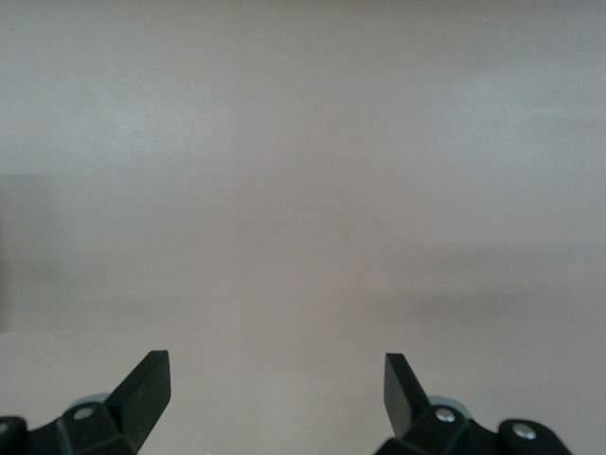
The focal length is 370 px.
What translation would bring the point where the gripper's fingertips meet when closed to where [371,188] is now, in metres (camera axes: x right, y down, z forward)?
(0.109, -0.120, 0.383)

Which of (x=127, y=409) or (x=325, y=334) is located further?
(x=325, y=334)

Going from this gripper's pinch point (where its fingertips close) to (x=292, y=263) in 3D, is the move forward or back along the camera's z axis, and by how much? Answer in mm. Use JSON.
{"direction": "forward", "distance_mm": 398}

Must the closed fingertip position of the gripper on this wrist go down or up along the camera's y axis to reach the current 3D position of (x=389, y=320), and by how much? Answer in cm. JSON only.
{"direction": "down", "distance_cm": 8.4}

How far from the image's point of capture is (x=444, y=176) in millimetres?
544

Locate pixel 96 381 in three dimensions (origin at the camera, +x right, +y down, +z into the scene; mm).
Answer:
(-340, 247, 589)

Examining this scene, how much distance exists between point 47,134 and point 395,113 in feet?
1.68

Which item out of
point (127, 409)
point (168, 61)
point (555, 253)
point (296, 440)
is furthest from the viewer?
point (296, 440)

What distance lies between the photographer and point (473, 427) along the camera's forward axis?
0.341 feet

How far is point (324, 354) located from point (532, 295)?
0.34 metres

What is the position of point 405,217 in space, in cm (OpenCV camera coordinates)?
(15.1, -1.7, 55.2)

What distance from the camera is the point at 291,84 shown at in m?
0.53

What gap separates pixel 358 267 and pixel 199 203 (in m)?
0.26

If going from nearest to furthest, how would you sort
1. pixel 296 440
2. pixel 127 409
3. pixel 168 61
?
1. pixel 127 409
2. pixel 168 61
3. pixel 296 440

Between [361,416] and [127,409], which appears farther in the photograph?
[361,416]

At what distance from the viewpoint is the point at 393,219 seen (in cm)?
55.3

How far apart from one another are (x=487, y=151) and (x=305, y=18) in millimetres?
325

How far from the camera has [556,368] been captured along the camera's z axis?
58.3 cm

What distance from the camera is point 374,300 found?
57.0cm

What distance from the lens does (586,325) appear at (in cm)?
57.4

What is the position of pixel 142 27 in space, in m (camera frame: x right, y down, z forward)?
(-0.232, -0.286, 0.516)

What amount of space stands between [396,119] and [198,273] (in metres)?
0.38

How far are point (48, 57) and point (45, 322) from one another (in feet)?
1.32

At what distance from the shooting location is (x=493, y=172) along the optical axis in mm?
543

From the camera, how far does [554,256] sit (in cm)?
55.9

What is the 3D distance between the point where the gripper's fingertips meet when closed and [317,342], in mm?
433
